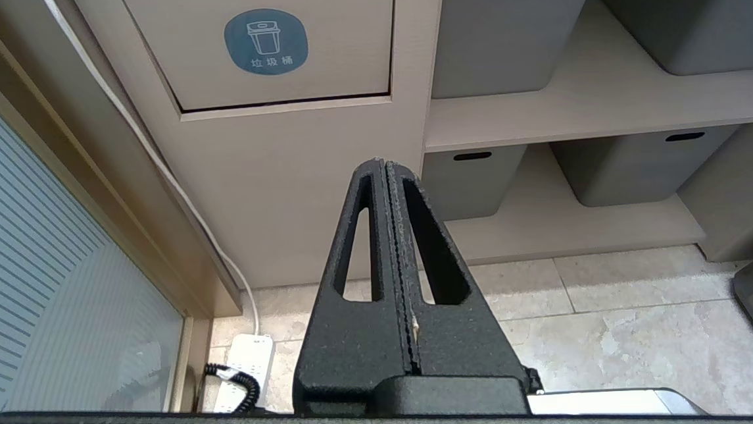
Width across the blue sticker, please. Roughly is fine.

10 centimeters

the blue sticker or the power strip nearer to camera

the blue sticker

